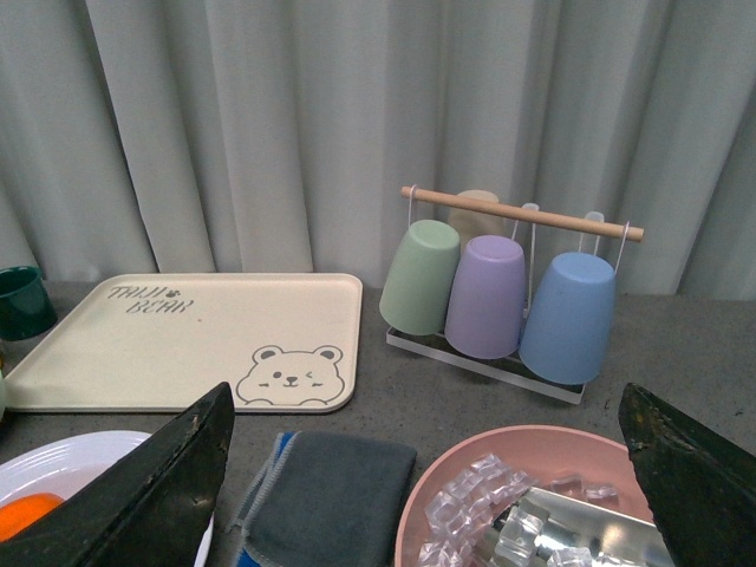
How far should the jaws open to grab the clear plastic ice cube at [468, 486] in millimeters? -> Close to 23 mm.
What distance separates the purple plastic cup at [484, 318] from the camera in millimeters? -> The purple plastic cup at [484, 318] sits about 450 mm away.
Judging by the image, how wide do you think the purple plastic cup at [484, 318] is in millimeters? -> It's about 69 mm across.
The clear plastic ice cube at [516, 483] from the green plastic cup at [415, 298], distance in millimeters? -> Around 211 mm, point to point.
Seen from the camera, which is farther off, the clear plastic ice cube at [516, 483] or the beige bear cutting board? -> The beige bear cutting board is deeper.
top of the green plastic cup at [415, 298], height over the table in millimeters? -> Its top is 166 mm up.
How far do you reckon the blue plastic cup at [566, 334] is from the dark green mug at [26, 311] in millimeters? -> My estimate is 636 mm.
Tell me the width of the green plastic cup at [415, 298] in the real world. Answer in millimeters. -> The green plastic cup at [415, 298]: about 66 mm.
